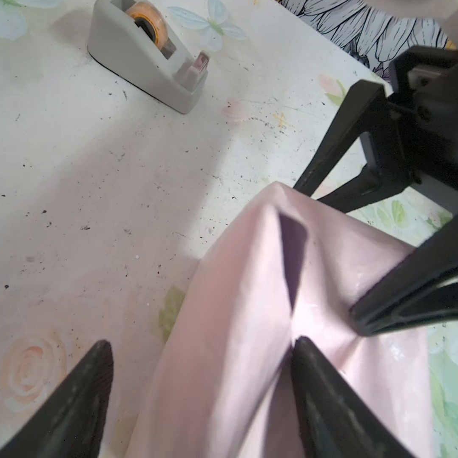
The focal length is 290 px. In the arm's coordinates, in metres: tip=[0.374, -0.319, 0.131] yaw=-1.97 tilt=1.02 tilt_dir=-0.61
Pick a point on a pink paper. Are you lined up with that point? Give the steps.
Pink paper: at (218, 409)
Spot straight below the gripper: (143, 364)
Gap right in the image ≈ 0.004 m
Gap up in the image ≈ -0.012 m
Image right, in the arm's axes = (cos(yaw), sin(yaw)) = (cos(-1.97), sin(-1.97)) = (-0.389, -0.921)
Image up, in the arm's axes = (-sin(yaw), cos(yaw)) = (0.921, -0.389)
Move = gap right × image right + gap up × image up = 0.004 × (-0.389, -0.921) + (-0.012) × (0.921, -0.389) = (-0.013, 0.001) m
Goal = tip + move = (0.374, -0.319) + (-0.013, 0.001) = (0.361, -0.318) m
Distance to move = √((-0.013)² + 0.001²) = 0.013 m
Lined up (within 0.02 m)? 0.013 < 0.02, so yes
